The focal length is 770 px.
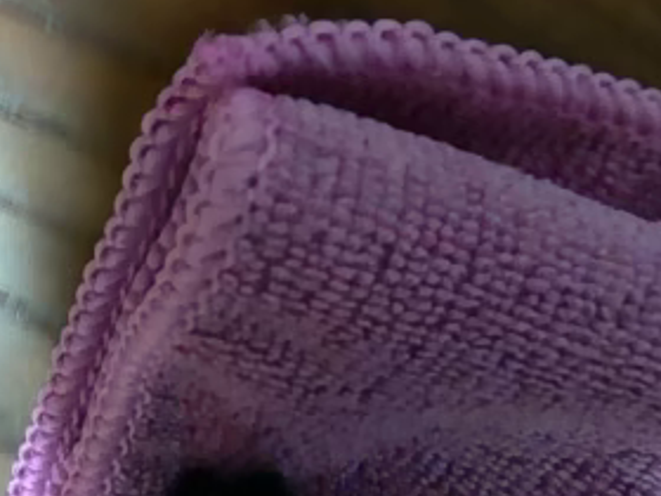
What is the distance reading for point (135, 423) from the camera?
0.259 feet

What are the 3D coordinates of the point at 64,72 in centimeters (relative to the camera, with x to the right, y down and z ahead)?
(-2.7, -1.8, 7.6)

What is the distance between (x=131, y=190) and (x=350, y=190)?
0.02m

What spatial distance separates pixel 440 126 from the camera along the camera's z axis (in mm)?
79

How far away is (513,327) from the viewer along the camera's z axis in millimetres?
78

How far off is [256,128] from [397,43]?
1.7 centimetres

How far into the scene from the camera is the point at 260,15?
78 millimetres

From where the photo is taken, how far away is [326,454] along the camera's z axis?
0.09 metres

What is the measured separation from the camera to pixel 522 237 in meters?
0.08

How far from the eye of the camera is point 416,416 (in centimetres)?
8.5

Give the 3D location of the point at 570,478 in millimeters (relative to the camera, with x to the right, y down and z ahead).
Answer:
(28, 27, 95)

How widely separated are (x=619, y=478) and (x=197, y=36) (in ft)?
0.23

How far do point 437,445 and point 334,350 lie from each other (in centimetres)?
2.1

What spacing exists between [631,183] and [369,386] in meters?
0.04

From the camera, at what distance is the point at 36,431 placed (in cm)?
8.5

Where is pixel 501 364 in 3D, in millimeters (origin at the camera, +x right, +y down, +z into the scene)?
(17, 12, 81)

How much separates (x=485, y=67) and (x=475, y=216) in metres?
0.01

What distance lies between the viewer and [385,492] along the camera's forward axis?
3.65 inches
